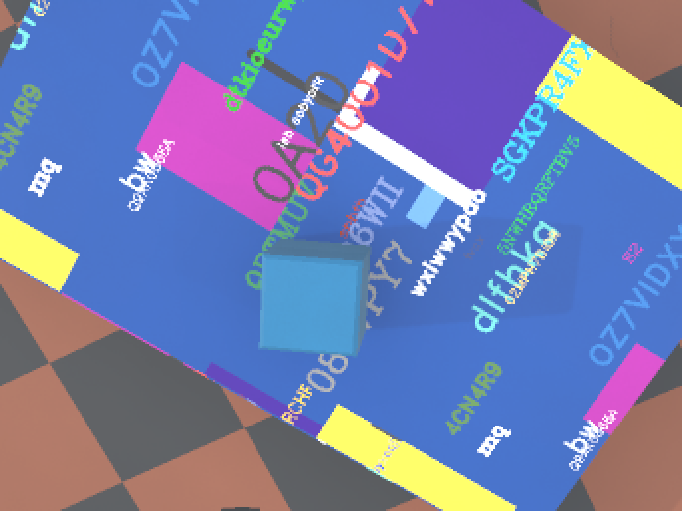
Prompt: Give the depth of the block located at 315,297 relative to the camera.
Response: 18.9 centimeters

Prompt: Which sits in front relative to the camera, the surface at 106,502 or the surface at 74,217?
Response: the surface at 74,217

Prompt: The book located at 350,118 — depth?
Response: 20.4 centimeters

